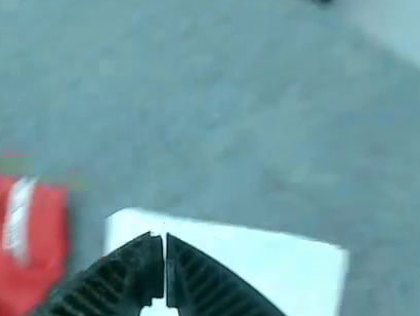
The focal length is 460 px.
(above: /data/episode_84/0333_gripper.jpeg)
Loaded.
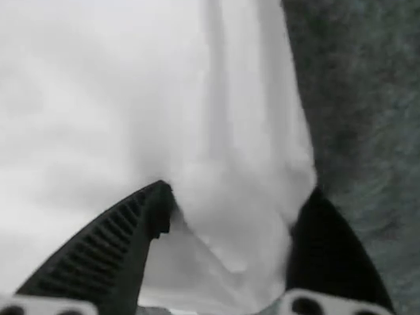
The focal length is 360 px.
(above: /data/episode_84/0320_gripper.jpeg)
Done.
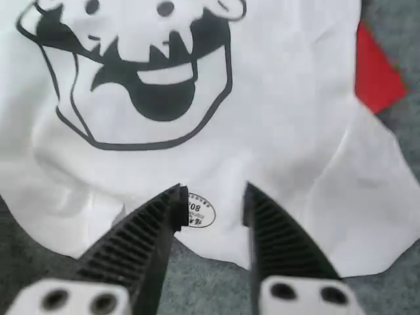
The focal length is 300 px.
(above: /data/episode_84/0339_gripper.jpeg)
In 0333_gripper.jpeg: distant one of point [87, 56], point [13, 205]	point [87, 56]
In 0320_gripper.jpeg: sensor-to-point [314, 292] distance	8 centimetres
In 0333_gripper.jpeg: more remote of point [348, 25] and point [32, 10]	point [348, 25]
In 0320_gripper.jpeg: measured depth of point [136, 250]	10 centimetres
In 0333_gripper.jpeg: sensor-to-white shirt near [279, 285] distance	34 centimetres
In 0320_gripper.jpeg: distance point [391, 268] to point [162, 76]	10 centimetres
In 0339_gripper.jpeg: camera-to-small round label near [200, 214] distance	21 centimetres
